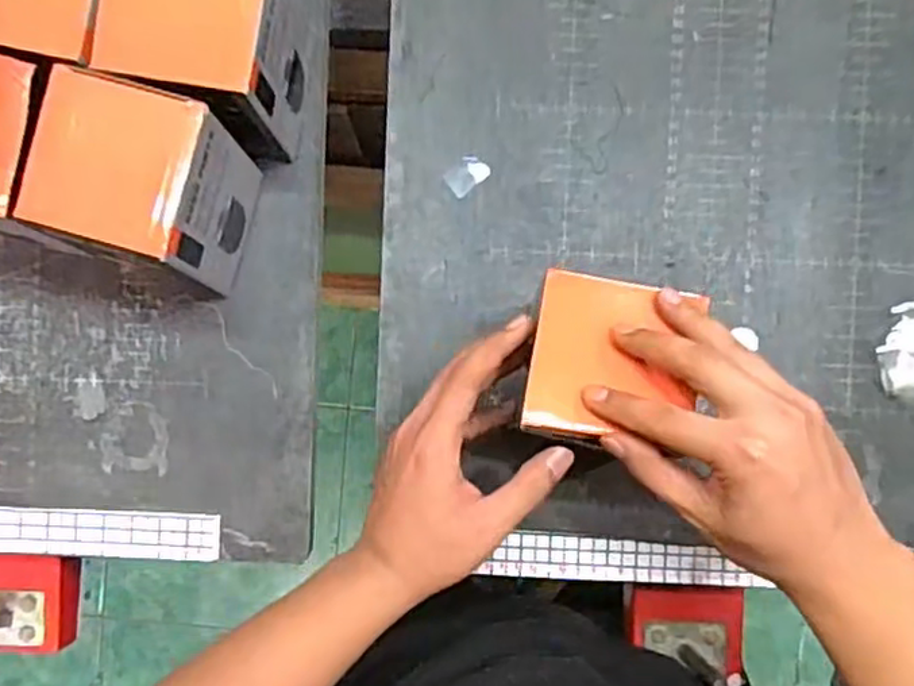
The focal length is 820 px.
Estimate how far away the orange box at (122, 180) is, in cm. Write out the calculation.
Opposite edges: (28, 145), (254, 213)
Real size ≈ 14.7 cm
Size in the image = √((254 - 28)² + (213 - 145)²) = 236 px
Depth = focal length · real size / size in the image = 820 · 14.7 / 236 = 51.1 cm
